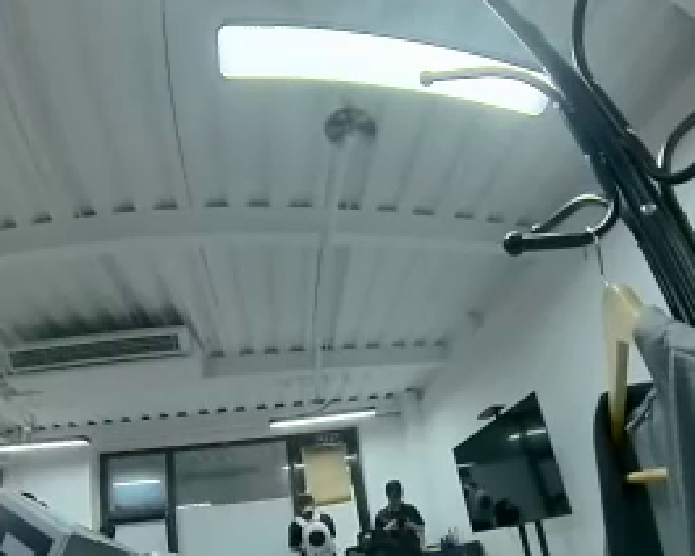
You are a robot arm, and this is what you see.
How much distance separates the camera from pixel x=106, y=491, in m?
about 4.22 meters
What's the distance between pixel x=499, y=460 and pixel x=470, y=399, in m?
about 1.12 meters
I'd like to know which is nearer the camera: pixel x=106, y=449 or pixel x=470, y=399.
pixel x=470, y=399
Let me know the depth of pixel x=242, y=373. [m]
about 3.54 meters
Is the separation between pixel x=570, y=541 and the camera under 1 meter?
nope
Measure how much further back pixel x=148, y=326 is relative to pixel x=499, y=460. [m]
about 0.97 meters
